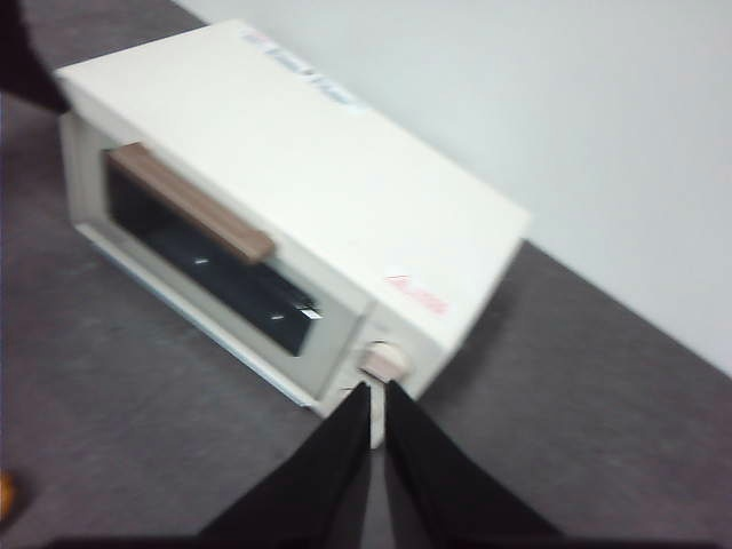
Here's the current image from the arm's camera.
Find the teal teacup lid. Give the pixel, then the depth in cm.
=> I don't see any teal teacup lid in this image.
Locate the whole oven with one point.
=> (287,195)
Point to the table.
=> (116,424)
